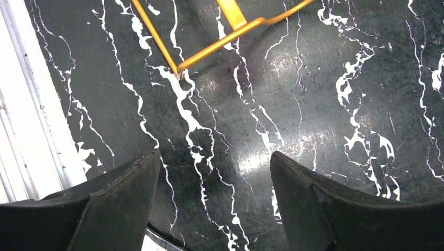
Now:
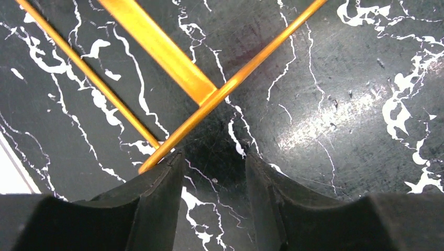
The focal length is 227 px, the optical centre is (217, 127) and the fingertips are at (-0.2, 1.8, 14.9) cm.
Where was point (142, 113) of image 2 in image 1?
[169, 45]
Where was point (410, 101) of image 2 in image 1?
[352, 81]
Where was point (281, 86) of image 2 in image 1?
[275, 51]
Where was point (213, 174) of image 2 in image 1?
[215, 105]
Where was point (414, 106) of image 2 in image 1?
[354, 85]
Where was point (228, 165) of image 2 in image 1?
[228, 100]
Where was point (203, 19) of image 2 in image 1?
out of view
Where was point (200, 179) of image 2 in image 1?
[204, 107]
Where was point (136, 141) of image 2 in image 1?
[159, 66]
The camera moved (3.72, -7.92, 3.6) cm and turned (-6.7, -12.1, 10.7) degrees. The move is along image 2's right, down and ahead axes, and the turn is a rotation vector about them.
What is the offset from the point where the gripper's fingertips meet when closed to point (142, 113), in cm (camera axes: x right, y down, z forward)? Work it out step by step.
In image 1: (169, 45)
Lens distortion: small
With the camera's turn undone = (169, 45) rotated by (6.7, 12.1, -10.7) degrees = (199, 23)
Disparity in y = 23 − 113 = -90 px
Pixels from centre = 23 − 127 = -104 px
Depth = (focal length × move down − pixels from centre × move ahead) / disparity = (227 × (-7.92) − (-104) × 3.6) / (-90) = (-1797.84 − (-374.4)) / (-90) = -1423.44 / (-90) = 15.8 cm
Right of the camera = (x − centre x) × depth / focal length = (142 − 217) × 15.8 / 227 = -5.2 cm
Down from the camera = (y − centre y) × depth / focal length = (113 − 127) × 15.8 / 227 = -1.0 cm
Offset = (right, down, depth) − fingertips = (-5.2, -1.0, 15.8) − (-0.2, 1.8, 14.9) = (-5.0, -2.8, 0.9) cm
Would the fingertips close on that exact spot? no
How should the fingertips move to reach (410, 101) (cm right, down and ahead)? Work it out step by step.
In image 1: (352, 81)
Lens distortion: small
With the camera's turn undone = (352, 81) rotated by (6.7, 12.1, -10.7) degrees = (418, 7)
Disparity in y = 7 − 101 = -94 px
Pixels from centre = 7 − 127 = -120 px
Depth = (focal length × move down − pixels from centre × move ahead) / disparity = (227 × (-7.92) − (-120) × 3.6) / (-94) = (-1797.84 − (-432)) / (-94) = -1365.84 / (-94) = 14.5 cm
Right of the camera ≈ 12.5 cm
Down from the camera ≈ -1.7 cm
Offset = (right, down, depth) − fingertips = (12.5, -1.7, 14.5) − (-0.2, 1.8, 14.9) = (12.7, -3.5, -0.4) cm
Would the fingertips close on that exact spot? no
